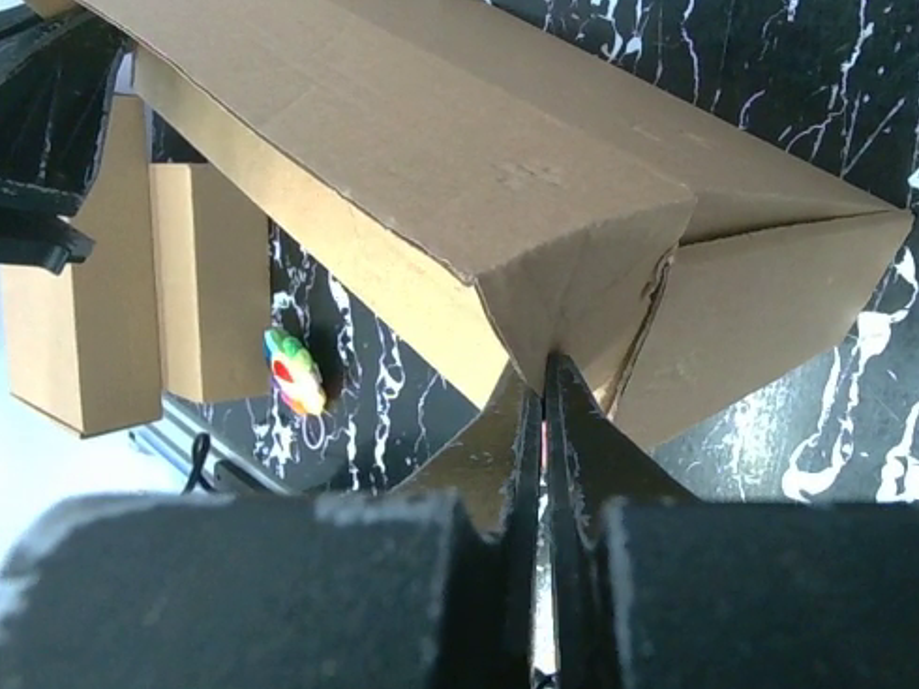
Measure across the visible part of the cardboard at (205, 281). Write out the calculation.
Physical size ≈ 8.5 cm
Opposite edges: (158, 284), (268, 278)
Size in pixels = sqrt((268 - 158)^2 + (284 - 278)^2) = 110 px
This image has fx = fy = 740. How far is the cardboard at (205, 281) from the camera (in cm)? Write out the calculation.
Depth = focal length * physical size / size in pixels = 740 * 8.5 / 110 = 57.2 cm
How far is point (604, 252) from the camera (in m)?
0.125
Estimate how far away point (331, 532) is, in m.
0.033
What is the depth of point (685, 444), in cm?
35.9
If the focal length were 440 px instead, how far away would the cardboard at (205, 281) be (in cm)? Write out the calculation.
Depth = focal length * physical size / size in pixels = 440 * 8.5 / 110 = 34.0 cm
